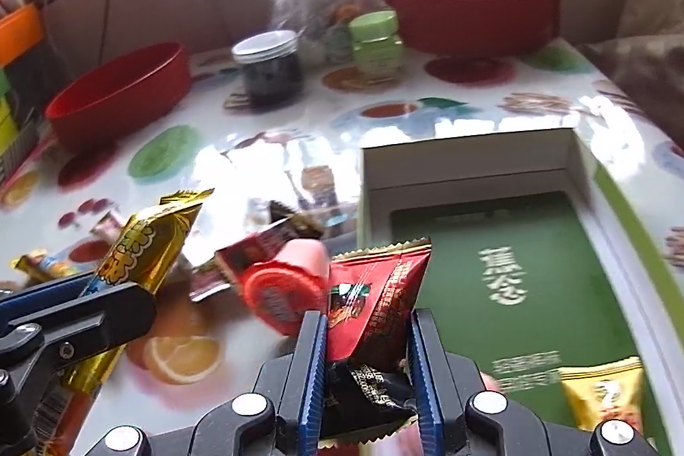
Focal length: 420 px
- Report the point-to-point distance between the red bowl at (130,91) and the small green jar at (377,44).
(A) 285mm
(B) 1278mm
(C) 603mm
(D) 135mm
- A
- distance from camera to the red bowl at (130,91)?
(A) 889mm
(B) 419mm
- B
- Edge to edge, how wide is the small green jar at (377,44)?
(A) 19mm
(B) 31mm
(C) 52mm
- C
